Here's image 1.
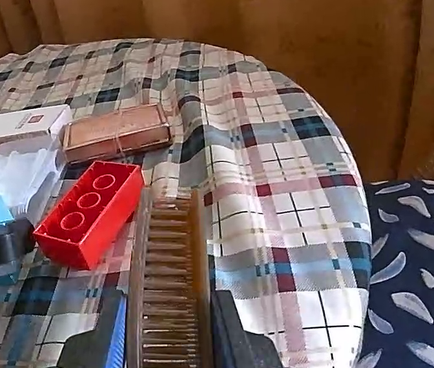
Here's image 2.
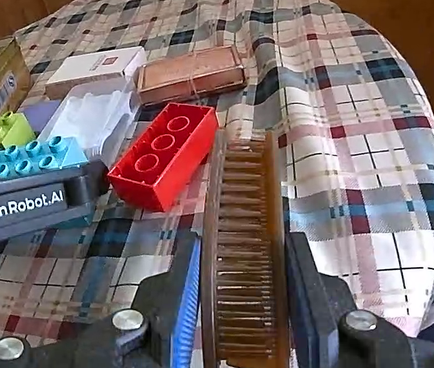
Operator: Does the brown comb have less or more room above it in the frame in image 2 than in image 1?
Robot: less
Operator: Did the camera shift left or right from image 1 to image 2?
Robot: left
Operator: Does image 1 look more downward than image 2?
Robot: no
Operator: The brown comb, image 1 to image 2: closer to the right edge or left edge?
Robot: right edge
